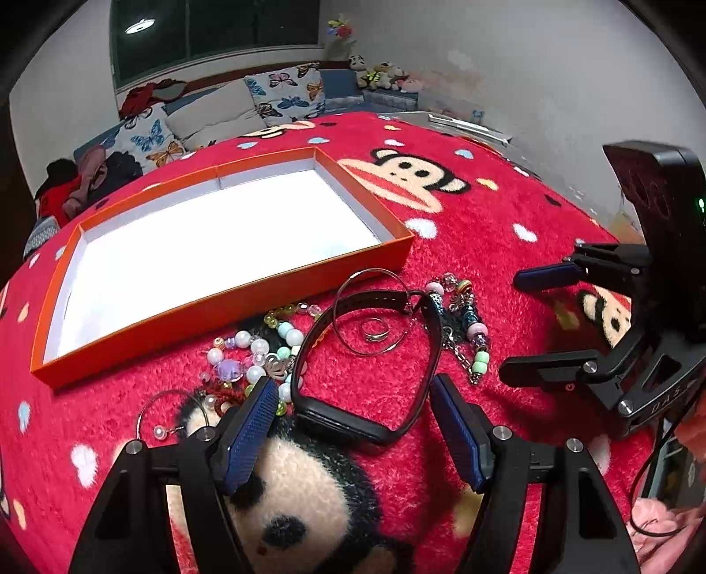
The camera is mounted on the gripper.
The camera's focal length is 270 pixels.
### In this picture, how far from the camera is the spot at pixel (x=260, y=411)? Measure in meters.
0.095 meters.

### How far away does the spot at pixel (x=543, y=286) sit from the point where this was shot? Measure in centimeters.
17.3 centimeters.

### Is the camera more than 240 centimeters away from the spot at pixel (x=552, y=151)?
No.

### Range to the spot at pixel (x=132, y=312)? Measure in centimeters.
15.1 centimeters.

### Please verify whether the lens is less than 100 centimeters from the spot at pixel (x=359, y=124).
Yes.

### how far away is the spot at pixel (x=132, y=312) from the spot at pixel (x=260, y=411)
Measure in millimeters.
145 millimeters.

